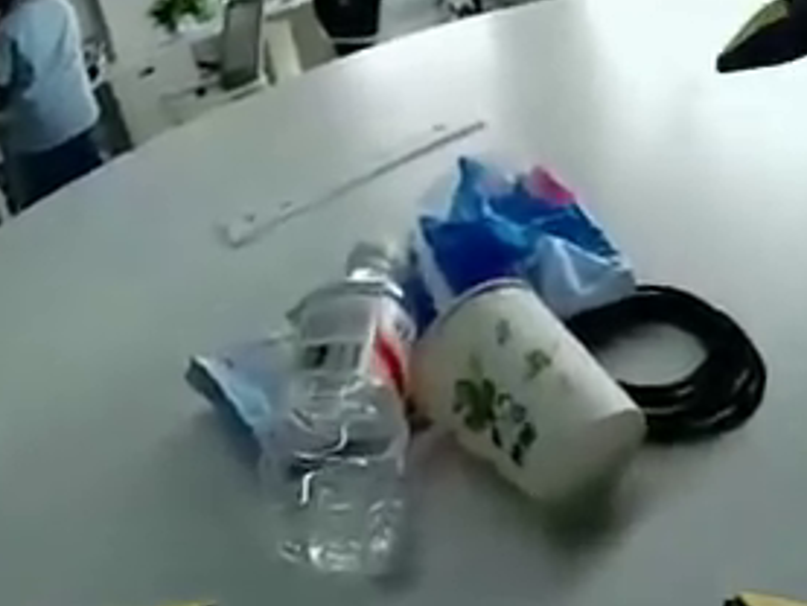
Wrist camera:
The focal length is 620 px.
Let's figure out how wide the tipped paper cup is. (Unit: metres) Digits only.

0.06

How long is the tipped paper cup in actual size, in metres? Digits only.

0.10

how far apart the blue plastic bag seen at column 511, row 231 and the tipped paper cup seen at column 525, row 397
(Unit: metres) Digits only.

0.12

From the white strip seen at column 351, row 182, how far is the round white table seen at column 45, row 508, in metres? Digits only.

0.39

